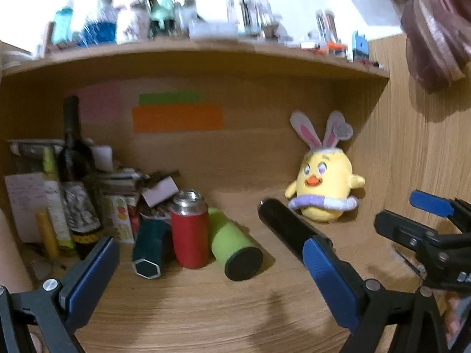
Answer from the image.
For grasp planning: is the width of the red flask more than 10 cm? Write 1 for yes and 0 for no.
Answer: 0
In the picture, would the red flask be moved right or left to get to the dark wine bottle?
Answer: Left.
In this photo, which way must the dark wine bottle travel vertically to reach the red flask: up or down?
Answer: Down.
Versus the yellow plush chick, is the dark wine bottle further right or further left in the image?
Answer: Left.
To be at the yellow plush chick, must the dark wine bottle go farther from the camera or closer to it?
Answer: Farther.
